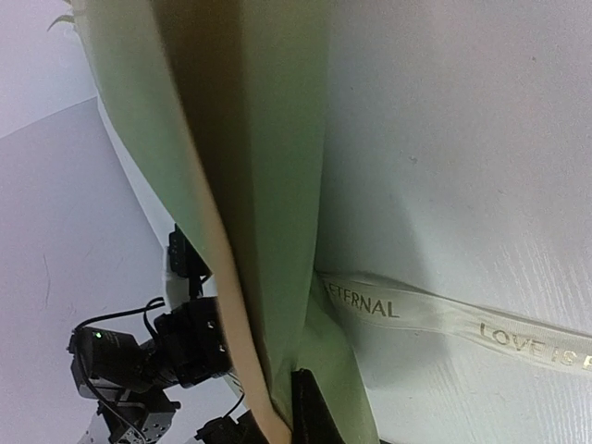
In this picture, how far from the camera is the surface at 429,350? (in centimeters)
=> About 16.1 cm.
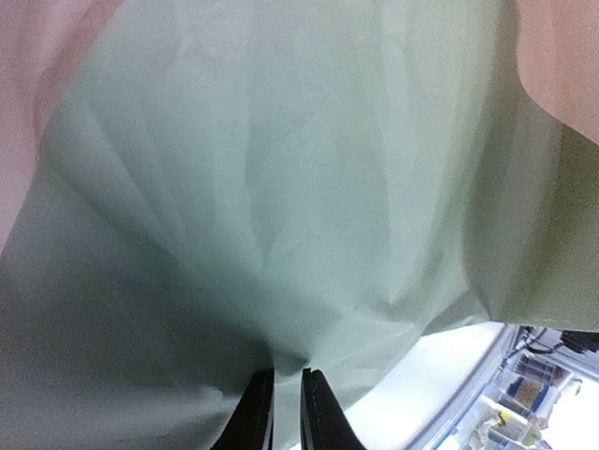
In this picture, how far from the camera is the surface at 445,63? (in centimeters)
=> About 10.9 cm.
